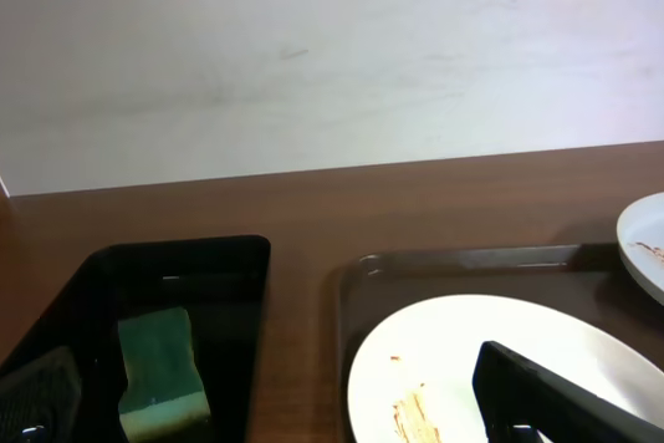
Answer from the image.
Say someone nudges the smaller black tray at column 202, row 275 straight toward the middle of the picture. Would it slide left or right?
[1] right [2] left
[1] right
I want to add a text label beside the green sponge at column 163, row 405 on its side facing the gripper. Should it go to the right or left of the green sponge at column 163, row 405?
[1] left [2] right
[2] right
